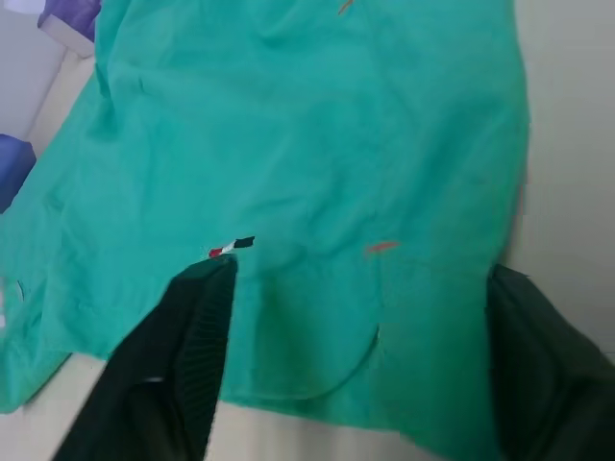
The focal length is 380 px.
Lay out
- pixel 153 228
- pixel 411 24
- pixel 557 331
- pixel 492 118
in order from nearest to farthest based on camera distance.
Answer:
pixel 557 331
pixel 492 118
pixel 411 24
pixel 153 228

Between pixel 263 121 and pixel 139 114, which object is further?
pixel 139 114

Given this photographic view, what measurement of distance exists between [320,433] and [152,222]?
132 mm

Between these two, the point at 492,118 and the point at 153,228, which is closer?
the point at 492,118

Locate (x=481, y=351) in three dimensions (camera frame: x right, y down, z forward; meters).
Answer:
(0.037, 0.025, 0.080)

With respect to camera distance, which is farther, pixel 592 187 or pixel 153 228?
pixel 153 228

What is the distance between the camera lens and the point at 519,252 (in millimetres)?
88

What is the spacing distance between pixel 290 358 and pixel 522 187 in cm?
7.5

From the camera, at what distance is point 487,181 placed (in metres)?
0.089

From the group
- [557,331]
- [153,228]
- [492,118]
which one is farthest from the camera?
[153,228]

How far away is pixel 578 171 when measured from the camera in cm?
8.7

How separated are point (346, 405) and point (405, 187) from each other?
5.8 cm

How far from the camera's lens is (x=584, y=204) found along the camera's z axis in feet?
0.276

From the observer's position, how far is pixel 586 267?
0.081 m

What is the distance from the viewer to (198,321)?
2.83 inches

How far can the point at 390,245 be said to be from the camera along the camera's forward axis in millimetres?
97

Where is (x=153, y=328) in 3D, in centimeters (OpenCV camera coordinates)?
(-2.7, 1.7, 6.7)

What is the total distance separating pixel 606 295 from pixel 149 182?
192 mm

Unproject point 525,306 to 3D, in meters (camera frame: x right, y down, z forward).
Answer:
(0.041, 0.014, 0.070)

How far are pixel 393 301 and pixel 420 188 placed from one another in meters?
0.029

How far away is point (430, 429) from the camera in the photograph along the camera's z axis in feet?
0.258

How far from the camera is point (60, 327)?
0.202 meters
